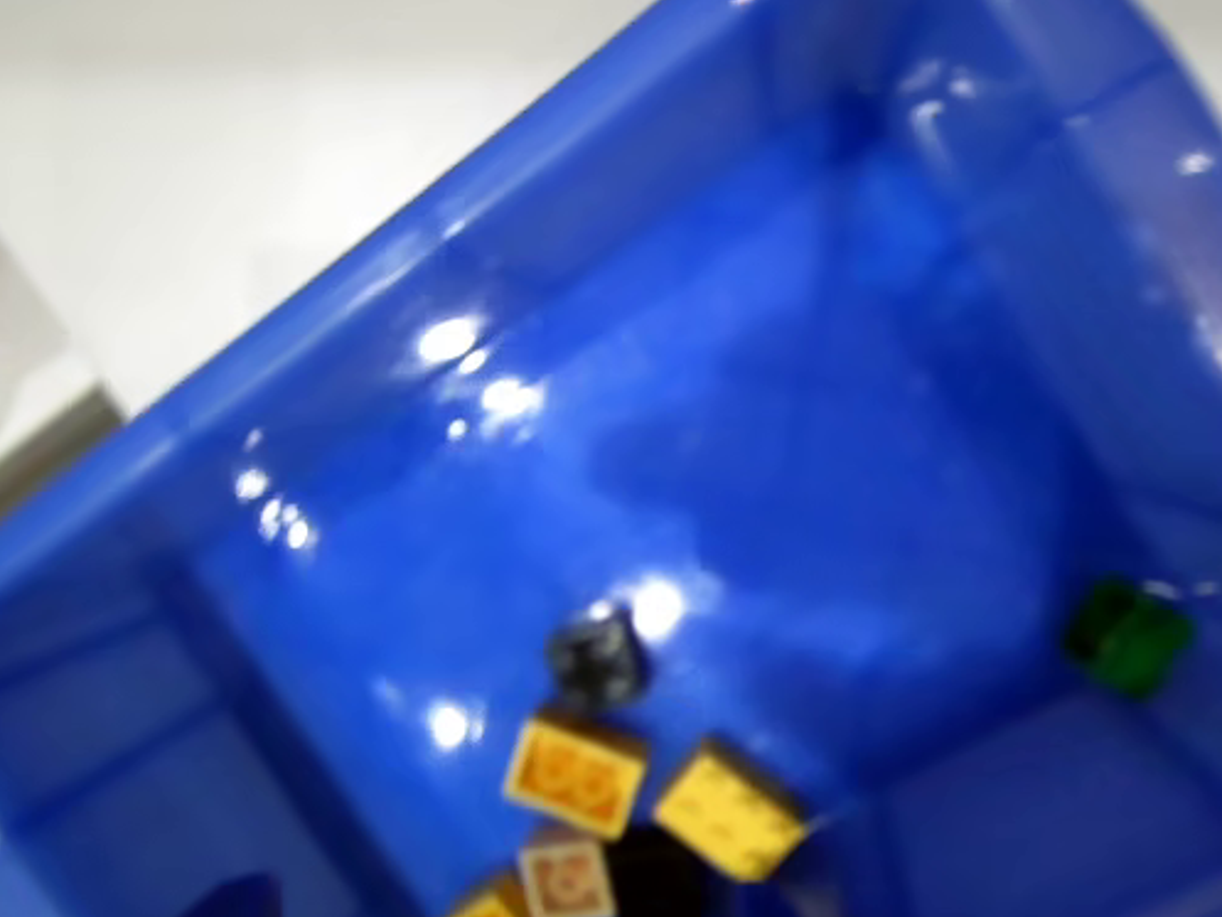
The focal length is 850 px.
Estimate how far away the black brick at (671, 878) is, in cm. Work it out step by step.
True size ≈ 2.2 cm
Opposite edges: (611, 878), (714, 878)
Size in pixels = 714 - 611 = 103 px
Distance from the camera = focal length · true size / size in pixels = 850 · 2.2 / 103 = 18.2 cm
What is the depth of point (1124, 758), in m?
0.145
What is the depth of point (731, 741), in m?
0.190
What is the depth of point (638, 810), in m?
0.196
